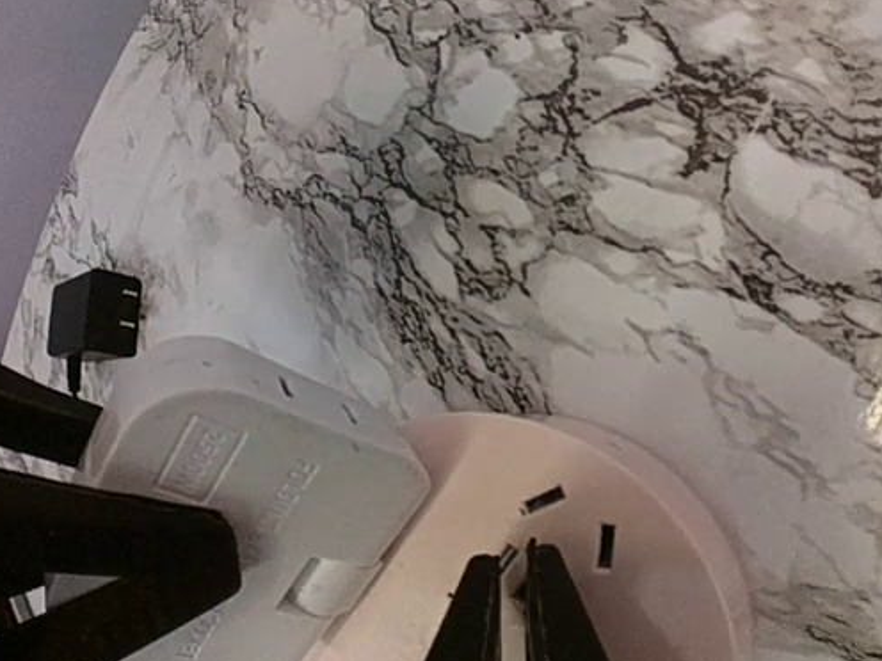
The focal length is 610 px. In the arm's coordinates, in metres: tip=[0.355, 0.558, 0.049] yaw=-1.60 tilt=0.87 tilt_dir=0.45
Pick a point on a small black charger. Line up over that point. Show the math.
Small black charger: pixel (93, 313)
Spot straight below the gripper: (586, 546)
Offset right in the image ≈ -0.198 m
Offset up in the image ≈ 0.068 m
Image right, in the arm's axes = (cos(yaw), sin(yaw)) = (cos(-1.60), sin(-1.60)) = (-0.029, -1.000)
Image up, in the arm's axes = (-sin(yaw), cos(yaw)) = (1.000, -0.029)
Move = offset right * image right + offset up * image up = -0.198 * (-0.029, -1.000) + 0.068 * (1.000, -0.029) = (0.074, 0.196) m
Target = tip + move = (0.355, 0.558) + (0.074, 0.196) = (0.429, 0.754) m
Length of the move = sqrt(0.074^2 + 0.196^2) = 0.210 m
Already lined up (within 0.02 m)? 0.210 >= 0.02, so no
